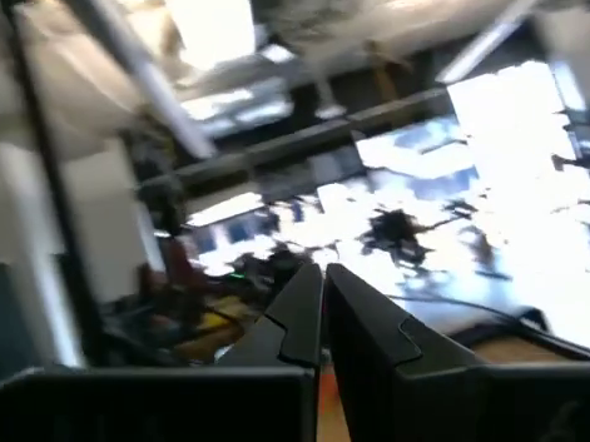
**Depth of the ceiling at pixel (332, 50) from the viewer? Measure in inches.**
153.4 inches

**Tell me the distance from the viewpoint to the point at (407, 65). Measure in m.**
4.281 metres

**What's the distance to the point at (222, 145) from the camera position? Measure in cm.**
444.5 centimetres

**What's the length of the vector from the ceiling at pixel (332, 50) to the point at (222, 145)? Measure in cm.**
151.8 centimetres

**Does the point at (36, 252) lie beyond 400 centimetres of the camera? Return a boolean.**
false

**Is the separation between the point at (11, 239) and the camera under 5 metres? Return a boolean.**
true

